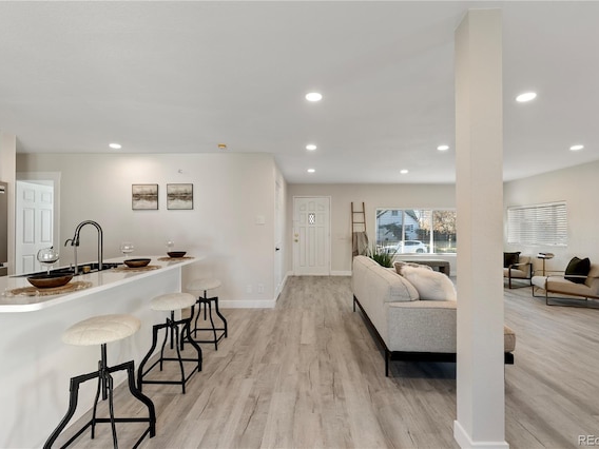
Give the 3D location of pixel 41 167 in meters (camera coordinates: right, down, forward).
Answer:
(-4.00, -0.89, 4.82)

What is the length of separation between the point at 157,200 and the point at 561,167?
728 centimetres

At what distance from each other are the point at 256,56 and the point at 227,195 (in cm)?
295

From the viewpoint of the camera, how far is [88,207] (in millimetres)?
4834

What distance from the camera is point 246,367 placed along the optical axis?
275 centimetres

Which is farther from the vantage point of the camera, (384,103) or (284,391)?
(384,103)

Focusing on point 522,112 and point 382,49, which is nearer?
point 382,49

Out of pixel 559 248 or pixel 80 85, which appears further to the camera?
pixel 559 248

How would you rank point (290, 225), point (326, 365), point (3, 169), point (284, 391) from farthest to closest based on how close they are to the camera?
point (290, 225), point (3, 169), point (326, 365), point (284, 391)

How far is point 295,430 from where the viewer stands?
1884 mm

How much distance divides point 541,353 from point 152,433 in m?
3.51

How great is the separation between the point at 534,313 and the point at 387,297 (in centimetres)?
336

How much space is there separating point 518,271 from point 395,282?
17.2 feet

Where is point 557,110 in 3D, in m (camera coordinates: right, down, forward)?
(2.56, -1.13, 2.90)

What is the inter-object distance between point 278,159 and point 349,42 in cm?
328

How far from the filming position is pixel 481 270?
157 cm

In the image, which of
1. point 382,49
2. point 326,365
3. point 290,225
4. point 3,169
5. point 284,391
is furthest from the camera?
point 290,225

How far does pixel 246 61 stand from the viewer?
7.04 feet

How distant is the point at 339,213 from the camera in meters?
7.94

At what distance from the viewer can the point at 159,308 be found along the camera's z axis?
2539 mm

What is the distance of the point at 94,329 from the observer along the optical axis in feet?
5.53

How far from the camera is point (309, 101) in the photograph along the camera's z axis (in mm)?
2807

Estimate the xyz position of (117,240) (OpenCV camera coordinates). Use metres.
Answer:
(-2.85, 0.26, 4.83)
